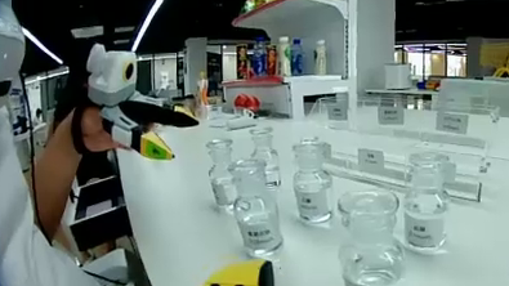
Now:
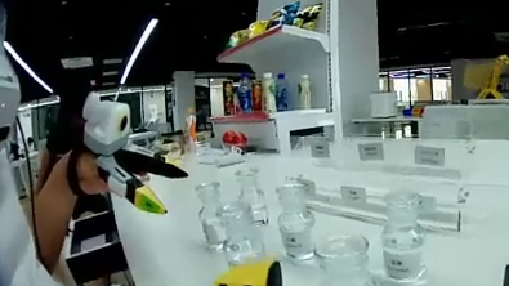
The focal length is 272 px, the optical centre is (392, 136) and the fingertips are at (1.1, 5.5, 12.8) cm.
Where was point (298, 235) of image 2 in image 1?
[313, 195]
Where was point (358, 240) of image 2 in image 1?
[388, 197]
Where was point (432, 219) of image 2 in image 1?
[451, 188]
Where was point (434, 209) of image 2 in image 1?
[453, 178]
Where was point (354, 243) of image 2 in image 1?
[384, 200]
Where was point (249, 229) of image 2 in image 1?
[261, 188]
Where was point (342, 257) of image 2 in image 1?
[369, 214]
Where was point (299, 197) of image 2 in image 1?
[316, 155]
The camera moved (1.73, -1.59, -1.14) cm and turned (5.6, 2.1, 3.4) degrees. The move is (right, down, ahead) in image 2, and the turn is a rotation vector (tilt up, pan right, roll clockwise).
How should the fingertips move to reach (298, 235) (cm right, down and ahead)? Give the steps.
In image 1: (313, 195)
Lens distortion: too large to triangulate
Depth ~ 29.2 cm
Right of the camera ~ -11.1 cm
Down from the camera ~ 11.6 cm
From the fingertips = (right, down, depth) - fingertips = (-11.1, 11.6, 29.2) - (1.1, 5.5, 12.8) = (-12.2, 6.1, 16.4) cm
Between the fingers? no
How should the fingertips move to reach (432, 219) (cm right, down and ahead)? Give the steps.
In image 1: (451, 188)
Lens distortion: small
Without the rotation = (451, 188) rotated by (-5.6, -2.1, -3.4) degrees = (446, 212)
Shift in x = 446 - 432 = 14 px
Pixels from centre = 446 - 392 = 54 px
Depth = (focal length * move right - pixels from centre * move ahead) / shift = (272 * 1.73 - 54 * (-1.14)) / 14 = (470.56 - (-61.56)) / 14 = 532.12 / 14 = 38.0 cm
Right of the camera ~ 5.8 cm
Down from the camera ~ 12.1 cm
From the fingertips = (right, down, depth) - fingertips = (5.8, 12.1, 38.0) - (1.1, 5.5, 12.8) = (4.7, 6.6, 25.2) cm
Between the fingers? no
